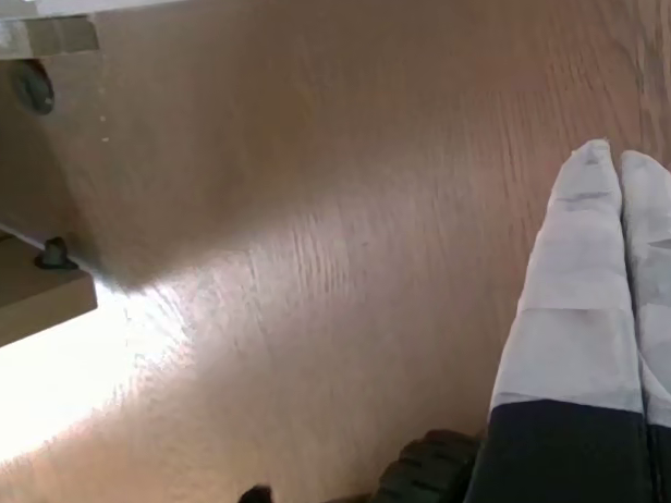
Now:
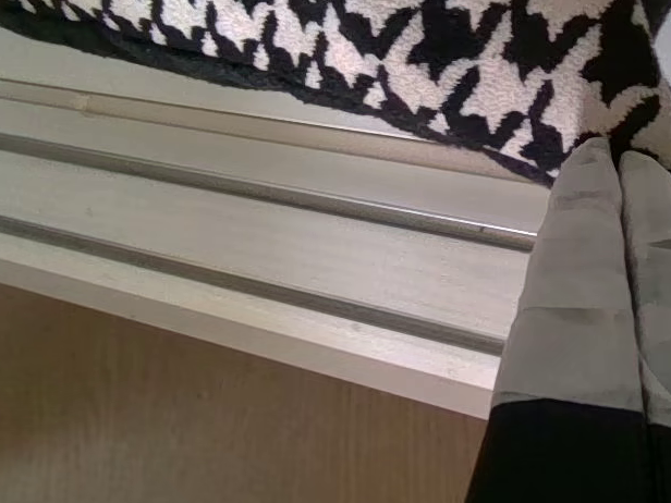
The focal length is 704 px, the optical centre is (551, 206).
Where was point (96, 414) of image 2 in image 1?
[308, 108]
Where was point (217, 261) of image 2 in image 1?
out of view
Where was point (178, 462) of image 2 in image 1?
[374, 124]
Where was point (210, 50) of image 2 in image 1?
out of view
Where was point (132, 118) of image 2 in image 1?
out of view
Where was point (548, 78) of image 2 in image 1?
out of view
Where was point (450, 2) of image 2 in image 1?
out of view
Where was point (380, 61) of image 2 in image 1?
out of view
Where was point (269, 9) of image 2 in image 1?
out of view
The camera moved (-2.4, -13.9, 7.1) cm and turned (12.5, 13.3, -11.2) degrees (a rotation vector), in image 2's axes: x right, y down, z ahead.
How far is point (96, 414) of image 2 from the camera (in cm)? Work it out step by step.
In image 1: (308, 108)
Lens distortion: too large to triangulate
Depth by eye ≈ 43.2 cm
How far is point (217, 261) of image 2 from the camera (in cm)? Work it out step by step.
In image 1: out of view, so can't triangulate
Depth by eye ≈ 31.2 cm
